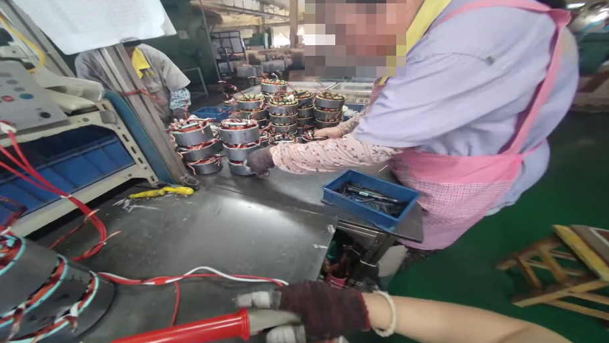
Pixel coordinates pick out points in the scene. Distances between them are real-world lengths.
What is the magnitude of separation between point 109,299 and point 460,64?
0.76 meters

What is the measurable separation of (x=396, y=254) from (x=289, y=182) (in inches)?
17.70

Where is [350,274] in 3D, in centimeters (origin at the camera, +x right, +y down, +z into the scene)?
(16.1, 51.1, 81.8)

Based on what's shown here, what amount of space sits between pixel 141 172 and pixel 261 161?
0.39 meters

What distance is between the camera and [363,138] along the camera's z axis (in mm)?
405

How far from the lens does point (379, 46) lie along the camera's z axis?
0.44 meters

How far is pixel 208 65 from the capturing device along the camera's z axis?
3.76 metres

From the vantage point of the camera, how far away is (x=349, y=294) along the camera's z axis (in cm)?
31.4

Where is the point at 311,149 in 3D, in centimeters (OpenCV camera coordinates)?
(1.3, -6.5, 46.8)

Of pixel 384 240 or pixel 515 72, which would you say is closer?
pixel 515 72

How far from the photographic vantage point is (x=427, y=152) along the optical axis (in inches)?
20.61

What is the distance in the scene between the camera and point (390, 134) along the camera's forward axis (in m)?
0.39

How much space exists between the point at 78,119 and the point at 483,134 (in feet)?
2.71

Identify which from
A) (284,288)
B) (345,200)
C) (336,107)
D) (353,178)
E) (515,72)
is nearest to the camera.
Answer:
(284,288)

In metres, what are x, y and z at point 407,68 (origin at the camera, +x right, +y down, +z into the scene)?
(0.155, -0.210, 0.346)

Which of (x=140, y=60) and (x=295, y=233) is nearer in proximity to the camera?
(x=295, y=233)

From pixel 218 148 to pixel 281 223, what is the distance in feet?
1.31

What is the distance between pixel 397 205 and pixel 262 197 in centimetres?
35.3

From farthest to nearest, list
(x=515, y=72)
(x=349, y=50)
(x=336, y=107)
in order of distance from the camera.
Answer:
1. (x=336, y=107)
2. (x=349, y=50)
3. (x=515, y=72)

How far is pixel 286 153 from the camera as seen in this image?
19.63 inches

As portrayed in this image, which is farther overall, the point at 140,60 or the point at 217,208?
the point at 140,60

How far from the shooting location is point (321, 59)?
24.29 inches

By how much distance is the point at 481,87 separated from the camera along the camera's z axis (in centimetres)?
35.9
